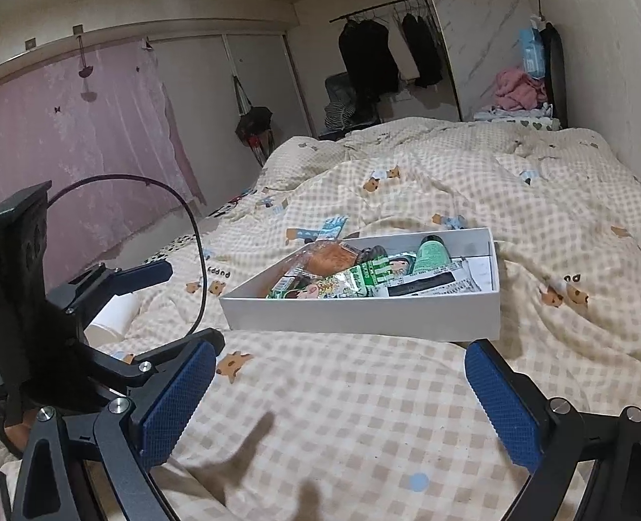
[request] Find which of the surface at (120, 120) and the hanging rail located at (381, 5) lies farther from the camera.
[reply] The hanging rail located at (381, 5)
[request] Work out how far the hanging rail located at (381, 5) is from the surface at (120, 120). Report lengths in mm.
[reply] 2079 millimetres
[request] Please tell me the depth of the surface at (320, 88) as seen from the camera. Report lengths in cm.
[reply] 265.7 centimetres
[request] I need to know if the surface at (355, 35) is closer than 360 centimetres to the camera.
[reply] Yes
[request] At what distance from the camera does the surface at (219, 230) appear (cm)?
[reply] 81.6 centimetres
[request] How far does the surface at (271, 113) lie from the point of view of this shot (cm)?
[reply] 222.3 centimetres
